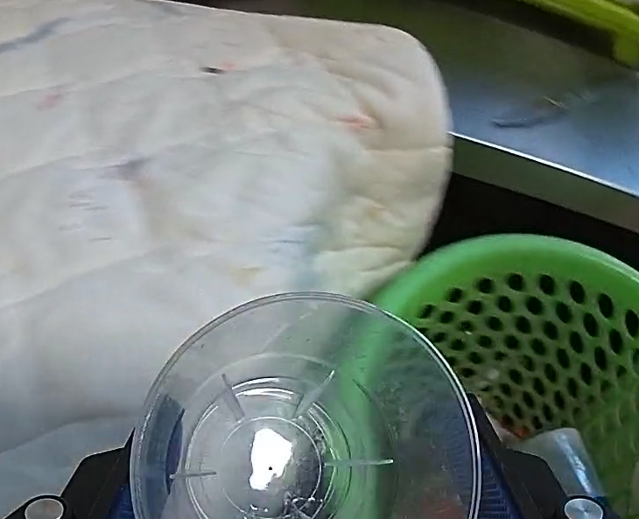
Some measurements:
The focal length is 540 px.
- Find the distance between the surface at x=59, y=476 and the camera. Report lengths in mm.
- 154mm
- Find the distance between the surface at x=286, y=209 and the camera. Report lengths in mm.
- 249mm
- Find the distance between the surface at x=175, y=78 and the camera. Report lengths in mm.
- 301mm
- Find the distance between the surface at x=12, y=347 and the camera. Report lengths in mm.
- 180mm
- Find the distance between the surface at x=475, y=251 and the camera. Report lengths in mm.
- 300mm
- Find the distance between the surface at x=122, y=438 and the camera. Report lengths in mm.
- 167mm
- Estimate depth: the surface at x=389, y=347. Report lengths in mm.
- 108mm
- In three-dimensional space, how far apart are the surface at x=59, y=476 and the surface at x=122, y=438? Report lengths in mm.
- 26mm
